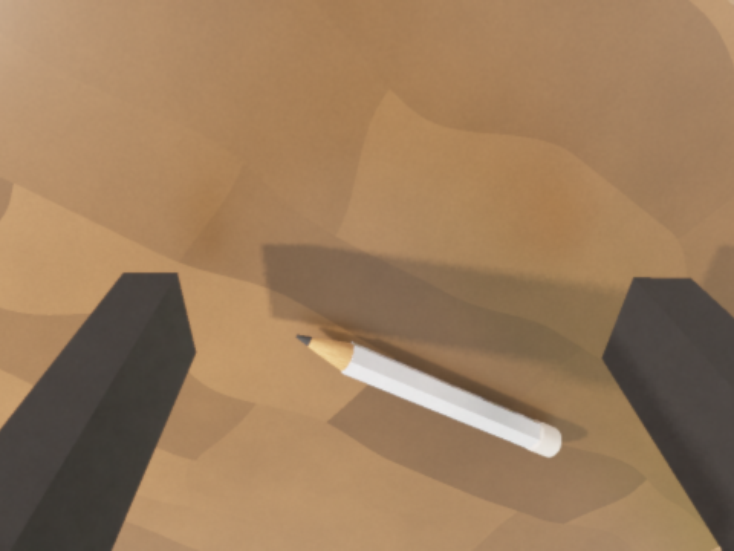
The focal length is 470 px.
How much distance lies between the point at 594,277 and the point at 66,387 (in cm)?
12.5

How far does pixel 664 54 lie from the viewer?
0.328 ft

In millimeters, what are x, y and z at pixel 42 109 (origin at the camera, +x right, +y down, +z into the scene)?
(-72, -37, 100)

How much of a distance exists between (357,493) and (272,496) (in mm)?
34

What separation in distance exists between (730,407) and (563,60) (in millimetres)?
71

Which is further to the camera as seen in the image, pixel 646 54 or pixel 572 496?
pixel 572 496

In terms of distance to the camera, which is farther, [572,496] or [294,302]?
[572,496]

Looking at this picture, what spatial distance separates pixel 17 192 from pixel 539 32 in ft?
0.41

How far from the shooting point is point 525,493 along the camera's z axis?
187 mm

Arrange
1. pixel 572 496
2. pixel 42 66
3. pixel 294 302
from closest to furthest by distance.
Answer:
1. pixel 42 66
2. pixel 294 302
3. pixel 572 496

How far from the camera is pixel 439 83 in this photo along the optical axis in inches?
3.97

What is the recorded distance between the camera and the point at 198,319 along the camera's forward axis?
134 mm

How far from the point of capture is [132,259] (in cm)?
12.2

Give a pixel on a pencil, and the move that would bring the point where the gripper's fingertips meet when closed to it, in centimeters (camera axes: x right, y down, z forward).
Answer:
(436,394), offset (1.3, 2.6, 3.4)

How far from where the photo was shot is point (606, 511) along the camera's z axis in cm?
19.6

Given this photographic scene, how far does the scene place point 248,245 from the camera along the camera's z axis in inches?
4.77

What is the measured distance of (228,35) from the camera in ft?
0.31

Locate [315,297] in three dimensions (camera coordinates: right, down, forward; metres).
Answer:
(-0.015, 0.006, 0.131)
